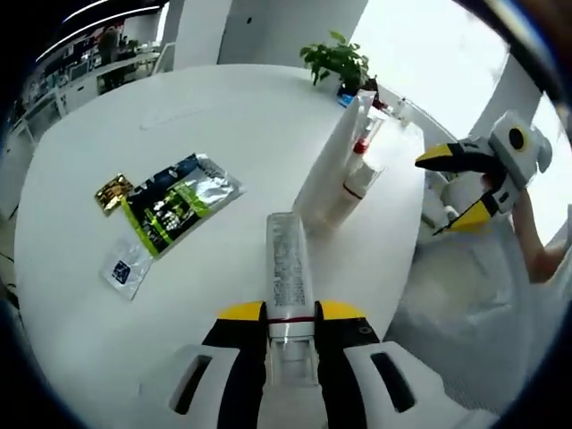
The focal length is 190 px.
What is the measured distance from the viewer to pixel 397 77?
150.7 centimetres

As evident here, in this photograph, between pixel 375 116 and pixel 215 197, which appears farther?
pixel 215 197

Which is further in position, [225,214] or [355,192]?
[225,214]

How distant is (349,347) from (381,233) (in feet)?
0.910

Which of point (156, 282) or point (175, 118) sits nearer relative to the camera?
point (156, 282)

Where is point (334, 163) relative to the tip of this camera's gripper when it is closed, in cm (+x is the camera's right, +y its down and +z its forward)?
(4.0, -9.4, 2.8)

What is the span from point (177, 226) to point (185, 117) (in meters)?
0.300

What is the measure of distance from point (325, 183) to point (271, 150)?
207 mm

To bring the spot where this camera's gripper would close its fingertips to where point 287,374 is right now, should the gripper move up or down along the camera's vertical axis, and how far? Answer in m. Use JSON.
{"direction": "down", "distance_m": 0.034}

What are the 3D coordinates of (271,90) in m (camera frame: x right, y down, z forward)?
(-0.069, -0.454, 0.588)

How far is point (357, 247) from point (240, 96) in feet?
1.723

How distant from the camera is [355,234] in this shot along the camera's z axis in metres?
0.279

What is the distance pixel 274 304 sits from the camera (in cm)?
9.6

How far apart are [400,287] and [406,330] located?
0.237ft

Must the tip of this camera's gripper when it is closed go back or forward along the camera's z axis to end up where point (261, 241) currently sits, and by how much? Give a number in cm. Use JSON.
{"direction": "forward", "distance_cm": 10.4}

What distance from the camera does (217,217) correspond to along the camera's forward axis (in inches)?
9.01

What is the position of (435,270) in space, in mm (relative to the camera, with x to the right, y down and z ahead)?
(247, 95, 240)

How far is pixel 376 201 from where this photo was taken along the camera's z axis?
0.350m

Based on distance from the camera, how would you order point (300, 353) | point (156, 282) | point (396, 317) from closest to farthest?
point (300, 353), point (156, 282), point (396, 317)

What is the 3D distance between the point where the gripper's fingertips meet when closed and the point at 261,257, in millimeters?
96

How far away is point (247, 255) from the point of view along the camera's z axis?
0.212m

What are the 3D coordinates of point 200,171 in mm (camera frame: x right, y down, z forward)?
(-137, -66, 262)

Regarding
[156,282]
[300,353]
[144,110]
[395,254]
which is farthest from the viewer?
[144,110]

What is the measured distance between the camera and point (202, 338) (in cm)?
14.2

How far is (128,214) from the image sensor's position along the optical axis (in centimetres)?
18.5

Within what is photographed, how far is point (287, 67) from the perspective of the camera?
1076 mm

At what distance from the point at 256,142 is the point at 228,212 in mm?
178
